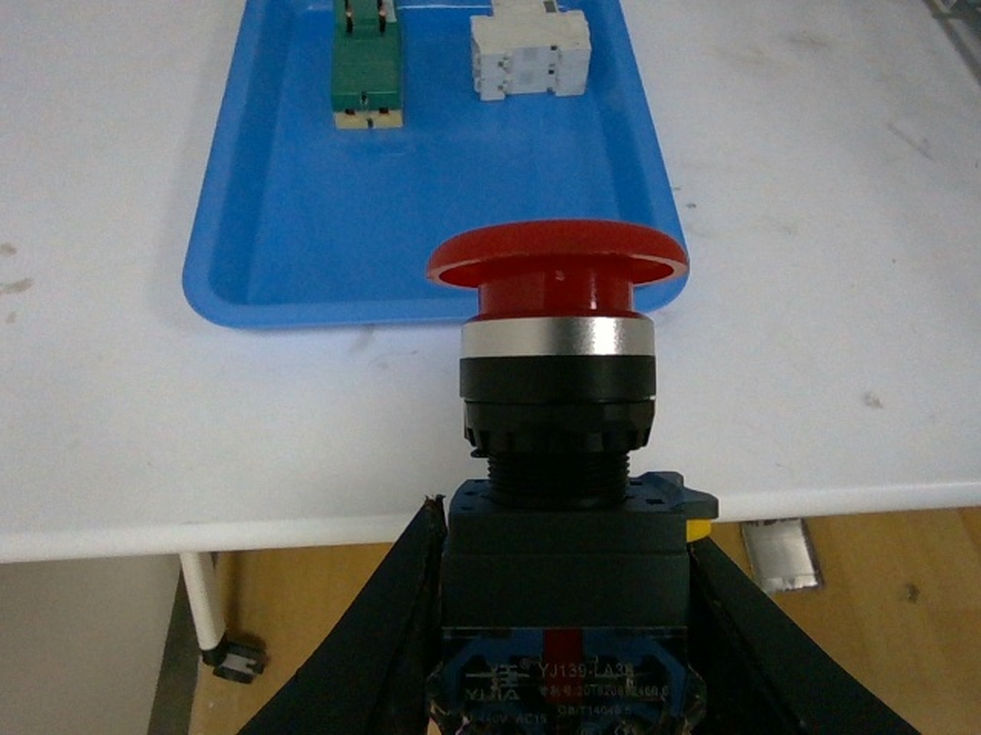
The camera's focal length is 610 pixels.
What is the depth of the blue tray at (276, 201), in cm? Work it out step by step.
Actual span: about 26.3 cm
Edges: (209, 163), (661, 163)
Span in the image = 661 - 209 = 452 px
Depth = focal length * actual span / span in the image = 610 * 26.3 / 452 = 35.5 cm
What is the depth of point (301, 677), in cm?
6.4
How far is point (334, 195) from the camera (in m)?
0.383
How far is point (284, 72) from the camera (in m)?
0.431
